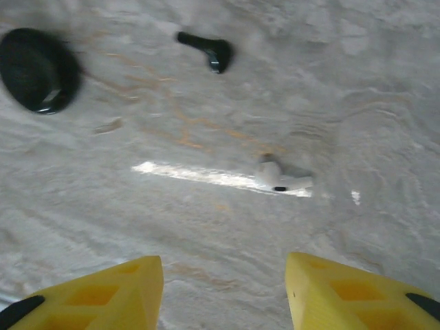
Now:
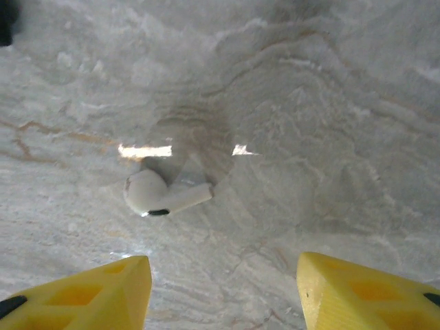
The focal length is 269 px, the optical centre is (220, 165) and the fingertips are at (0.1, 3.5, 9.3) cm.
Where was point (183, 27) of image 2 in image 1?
[328, 83]
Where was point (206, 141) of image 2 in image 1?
[318, 150]
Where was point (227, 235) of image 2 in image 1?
[308, 217]
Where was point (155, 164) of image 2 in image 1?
[277, 159]
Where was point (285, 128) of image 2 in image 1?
[371, 148]
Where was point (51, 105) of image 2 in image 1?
[221, 110]
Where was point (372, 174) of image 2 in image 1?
[417, 185]
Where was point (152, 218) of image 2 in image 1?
[257, 197]
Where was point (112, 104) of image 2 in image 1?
[265, 117]
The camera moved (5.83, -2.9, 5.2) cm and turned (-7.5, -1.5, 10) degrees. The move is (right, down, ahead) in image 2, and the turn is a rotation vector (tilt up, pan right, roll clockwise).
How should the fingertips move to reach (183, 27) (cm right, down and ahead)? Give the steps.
Same point in image 1: (328, 83)
Lens distortion: small
Corrected for the turn = (328, 83) rotated by (7.5, 1.5, -10) degrees = (322, 22)
Parallax in x = 322 - 183 = 139 px
Pixels from centre = 322 - 220 = 102 px
Depth = (focal length * move right - pixels from centre * move ahead) / parallax = (269 * 5.83 - 102 * 5.2) / 139 = (1568.27 - 530.4) / 139 = 1037.87 / 139 = 7.5 cm
Right of the camera = (x - centre x) * depth / focal length = (183 - 220) * 7.5 / 269 = -1.0 cm
Down from the camera = (y - centre y) * depth / focal length = (27 - 165) * 7.5 / 269 = -3.8 cm
Offset = (right, down, depth) - fingertips = (-1.0, -3.8, 7.5) - (0.1, 3.5, 9.3) = (-1.1, -7.3, -1.8) cm
If I closed now, would that point be between the fingertips? no
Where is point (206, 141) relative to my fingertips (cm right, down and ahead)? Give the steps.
Same point in image 1: (318, 150)
Lens distortion: small
Corrected for the turn = (318, 150) rotated by (7.5, 1.5, -10) degrees = (321, 96)
Parallax in x = 321 - 206 = 115 px
Pixels from centre = 321 - 220 = 101 px
Depth = (focal length * move right - pixels from centre * move ahead) / parallax = (269 * 5.83 - 101 * 5.2) / 115 = (1568.27 - 525.2) / 115 = 1043.07 / 115 = 9.1 cm
Right of the camera = (x - centre x) * depth / focal length = (206 - 220) * 9.1 / 269 = -0.5 cm
Down from the camera = (y - centre y) * depth / focal length = (141 - 165) * 9.1 / 269 = -0.8 cm
Offset = (right, down, depth) - fingertips = (-0.5, -0.8, 9.1) - (0.1, 3.5, 9.3) = (-0.6, -4.3, -0.2) cm
If I closed now, would that point be between the fingertips? no
